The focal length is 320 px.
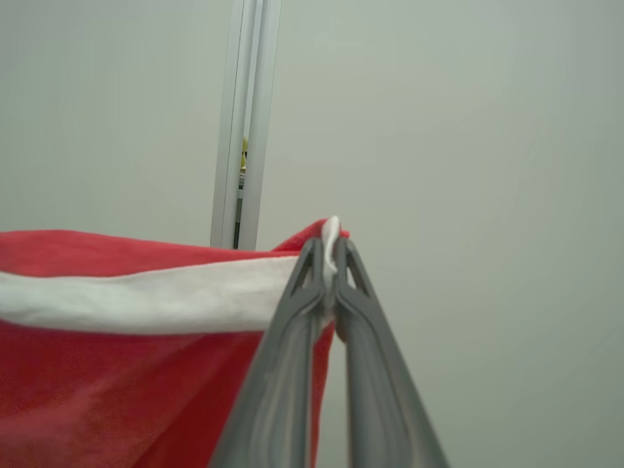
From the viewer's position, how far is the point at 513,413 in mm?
529

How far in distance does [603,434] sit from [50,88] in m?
1.157

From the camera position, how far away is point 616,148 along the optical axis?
47.0 cm

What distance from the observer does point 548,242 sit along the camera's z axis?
498 millimetres

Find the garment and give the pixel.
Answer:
(82, 338)

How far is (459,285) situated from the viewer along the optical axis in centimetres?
52.1

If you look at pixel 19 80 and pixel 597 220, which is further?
pixel 19 80

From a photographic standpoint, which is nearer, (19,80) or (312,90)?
(312,90)

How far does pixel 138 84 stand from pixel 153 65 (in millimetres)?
40

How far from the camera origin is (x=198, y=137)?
54.5cm

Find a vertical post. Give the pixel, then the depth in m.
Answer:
(247, 124), 0.536 m

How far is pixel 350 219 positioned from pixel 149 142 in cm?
36.5

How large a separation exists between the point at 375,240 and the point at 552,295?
0.315 metres

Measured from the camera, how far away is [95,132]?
21.96 inches

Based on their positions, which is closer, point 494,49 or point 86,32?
point 494,49

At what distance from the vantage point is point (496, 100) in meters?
0.486

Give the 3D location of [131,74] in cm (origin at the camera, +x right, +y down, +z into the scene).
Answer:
(-30.5, -27.0, 54.6)

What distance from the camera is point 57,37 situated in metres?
0.551

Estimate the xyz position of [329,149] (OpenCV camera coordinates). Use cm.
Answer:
(2.9, -13.9, 52.2)
